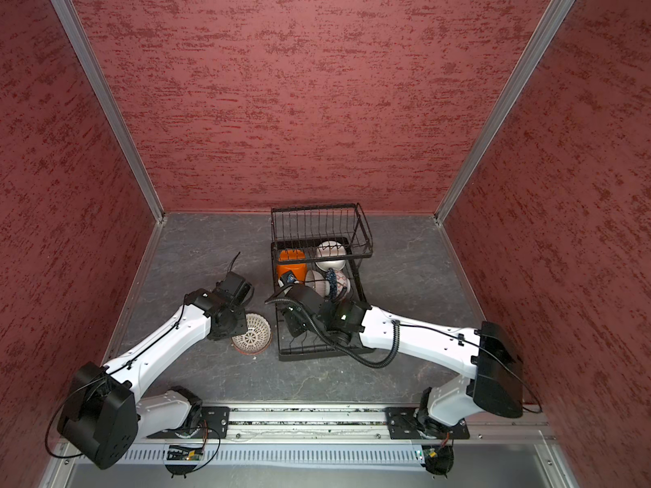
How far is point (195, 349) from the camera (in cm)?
87.0
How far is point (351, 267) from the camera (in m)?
1.033
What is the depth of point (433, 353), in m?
0.480
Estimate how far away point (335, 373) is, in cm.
83.6
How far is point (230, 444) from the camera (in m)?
0.726
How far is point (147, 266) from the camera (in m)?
1.098
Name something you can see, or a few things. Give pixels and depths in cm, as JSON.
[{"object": "aluminium mounting rail", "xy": [247, 423], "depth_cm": 76.4}]
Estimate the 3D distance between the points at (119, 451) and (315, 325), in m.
0.361
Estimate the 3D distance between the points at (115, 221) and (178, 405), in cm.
63.8
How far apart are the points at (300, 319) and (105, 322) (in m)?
0.668
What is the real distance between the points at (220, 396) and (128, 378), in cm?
43.1
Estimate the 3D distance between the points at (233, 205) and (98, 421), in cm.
93.3
